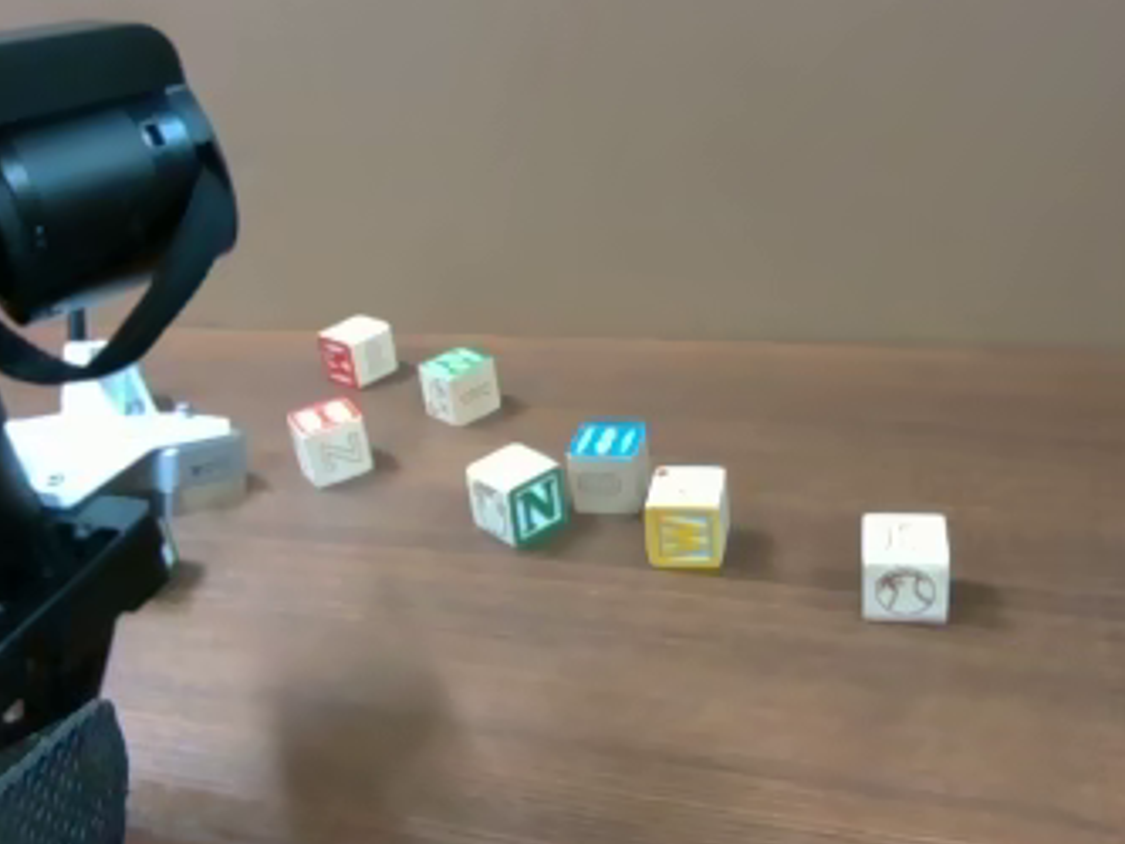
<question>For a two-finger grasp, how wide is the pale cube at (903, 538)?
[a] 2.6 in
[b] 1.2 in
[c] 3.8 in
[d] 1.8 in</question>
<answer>b</answer>
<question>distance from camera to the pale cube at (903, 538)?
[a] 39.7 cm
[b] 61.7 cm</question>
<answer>a</answer>
